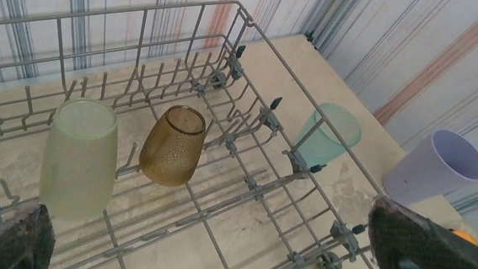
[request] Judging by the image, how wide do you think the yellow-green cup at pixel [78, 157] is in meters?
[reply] 0.069m
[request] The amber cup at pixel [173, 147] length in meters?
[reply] 0.097m
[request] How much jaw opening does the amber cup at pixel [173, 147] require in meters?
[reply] 0.066m
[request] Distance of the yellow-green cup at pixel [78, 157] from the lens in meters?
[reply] 0.293m
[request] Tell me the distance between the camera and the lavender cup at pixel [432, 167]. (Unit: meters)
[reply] 0.471m
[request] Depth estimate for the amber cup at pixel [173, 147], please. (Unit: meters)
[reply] 0.370m
